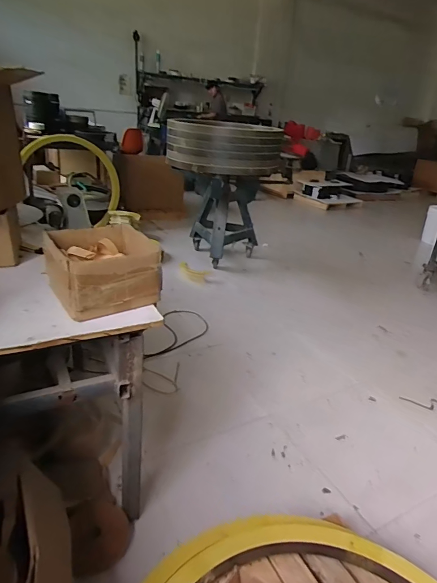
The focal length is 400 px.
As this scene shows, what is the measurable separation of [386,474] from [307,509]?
38.6 centimetres

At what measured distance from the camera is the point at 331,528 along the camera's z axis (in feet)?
3.619

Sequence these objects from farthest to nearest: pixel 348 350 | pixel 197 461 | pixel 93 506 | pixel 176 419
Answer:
pixel 348 350
pixel 176 419
pixel 197 461
pixel 93 506

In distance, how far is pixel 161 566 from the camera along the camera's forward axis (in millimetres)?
1015

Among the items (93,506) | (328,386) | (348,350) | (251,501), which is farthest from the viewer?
(348,350)

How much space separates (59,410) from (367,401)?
1401mm

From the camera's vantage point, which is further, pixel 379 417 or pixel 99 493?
pixel 379 417

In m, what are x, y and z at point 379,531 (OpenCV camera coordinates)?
(0.542, 0.807, 1.342)

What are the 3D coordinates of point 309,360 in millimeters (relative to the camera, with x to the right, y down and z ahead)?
(524, 397, 2284)

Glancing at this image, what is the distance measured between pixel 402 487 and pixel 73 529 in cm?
117.7

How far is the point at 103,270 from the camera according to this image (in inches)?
37.09

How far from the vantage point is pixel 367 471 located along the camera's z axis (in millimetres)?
1562

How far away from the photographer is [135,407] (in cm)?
114.8

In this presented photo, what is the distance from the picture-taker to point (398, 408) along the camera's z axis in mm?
1909

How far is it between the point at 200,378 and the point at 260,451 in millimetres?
537

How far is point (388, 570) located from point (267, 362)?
123.9cm

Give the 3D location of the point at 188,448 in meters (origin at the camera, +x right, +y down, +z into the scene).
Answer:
(-0.121, 0.629, 1.596)

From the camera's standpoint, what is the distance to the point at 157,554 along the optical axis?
4.011ft

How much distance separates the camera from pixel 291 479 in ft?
4.938

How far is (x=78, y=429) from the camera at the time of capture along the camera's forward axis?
1357mm

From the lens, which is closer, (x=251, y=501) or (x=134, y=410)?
(x=134, y=410)

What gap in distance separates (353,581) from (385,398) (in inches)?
40.71

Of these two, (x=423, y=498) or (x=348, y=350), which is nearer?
(x=423, y=498)
